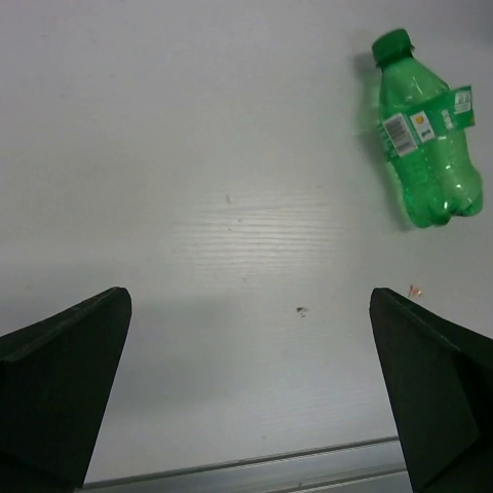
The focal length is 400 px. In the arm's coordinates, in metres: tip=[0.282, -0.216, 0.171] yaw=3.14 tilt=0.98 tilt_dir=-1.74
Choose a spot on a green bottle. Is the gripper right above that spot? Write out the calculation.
Green bottle: pixel (424, 117)
Spot straight below the gripper: (207, 289)
Error right in the image ~ 0.157 m
Error up in the image ~ 0.128 m
Image right, in the arm's axes = (cos(yaw), sin(yaw)) = (cos(3.14), sin(3.14)) = (-1.000, 0.002)
Image up, in the arm's axes = (-sin(yaw), cos(yaw)) = (-0.002, -1.000)
Move = error right * image right + error up * image up = 0.157 * (-1.000, 0.002) + 0.128 * (-0.002, -1.000) = (-0.157, -0.128) m
Target = tip + move = (0.282, -0.216) + (-0.157, -0.128) = (0.125, -0.344) m
Length of the move = sqrt((-0.157)**2 + (-0.128)**2) = 0.203 m
Lined up (within 0.02 m)? 0.203 >= 0.02, so no
